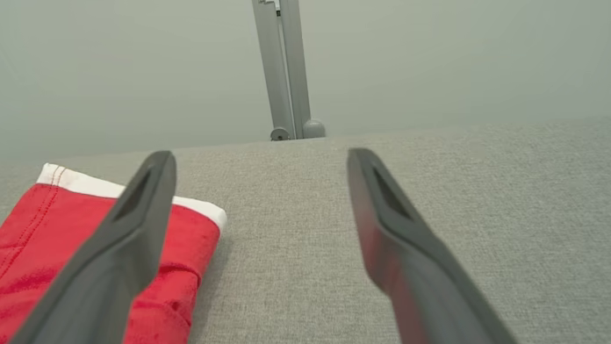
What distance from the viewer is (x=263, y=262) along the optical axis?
296 mm

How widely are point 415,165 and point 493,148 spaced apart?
73 millimetres

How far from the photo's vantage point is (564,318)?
0.826 feet

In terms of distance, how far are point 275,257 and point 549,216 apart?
0.620ft

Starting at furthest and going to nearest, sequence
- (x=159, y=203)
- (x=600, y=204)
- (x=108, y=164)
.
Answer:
(x=108, y=164)
(x=600, y=204)
(x=159, y=203)

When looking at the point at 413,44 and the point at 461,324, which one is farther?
the point at 413,44

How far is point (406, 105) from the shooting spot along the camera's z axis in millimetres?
712

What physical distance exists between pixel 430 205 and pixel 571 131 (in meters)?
0.181

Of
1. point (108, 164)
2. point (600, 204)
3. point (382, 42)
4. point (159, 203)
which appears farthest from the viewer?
point (382, 42)

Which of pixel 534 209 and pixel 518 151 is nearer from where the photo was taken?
pixel 534 209

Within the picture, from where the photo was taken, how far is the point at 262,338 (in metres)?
0.248

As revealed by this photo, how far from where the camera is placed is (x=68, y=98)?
2.365ft

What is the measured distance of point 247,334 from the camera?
0.823ft

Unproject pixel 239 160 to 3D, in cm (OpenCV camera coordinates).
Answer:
(-6.6, -1.2, 42.9)

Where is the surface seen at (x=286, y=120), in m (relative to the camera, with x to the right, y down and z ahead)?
(-0.032, -0.085, 0.718)

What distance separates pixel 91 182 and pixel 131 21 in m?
0.457

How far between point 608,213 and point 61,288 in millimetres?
350

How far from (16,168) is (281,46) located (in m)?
0.411

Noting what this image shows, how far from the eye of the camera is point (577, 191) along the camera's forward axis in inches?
13.49

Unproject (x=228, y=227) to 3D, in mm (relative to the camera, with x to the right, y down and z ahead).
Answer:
(-59, 43, 332)

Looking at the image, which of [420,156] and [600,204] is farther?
[420,156]

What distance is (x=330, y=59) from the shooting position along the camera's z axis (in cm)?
67.8

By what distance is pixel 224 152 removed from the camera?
447 mm
